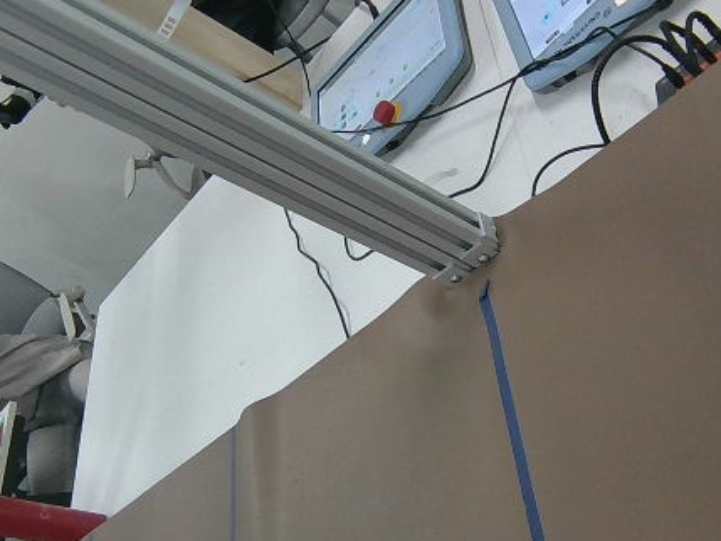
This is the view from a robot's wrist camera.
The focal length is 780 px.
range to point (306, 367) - 102.8 cm
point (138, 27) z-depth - 48.2 cm
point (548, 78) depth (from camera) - 80.0 cm
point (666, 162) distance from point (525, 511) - 26.4 cm
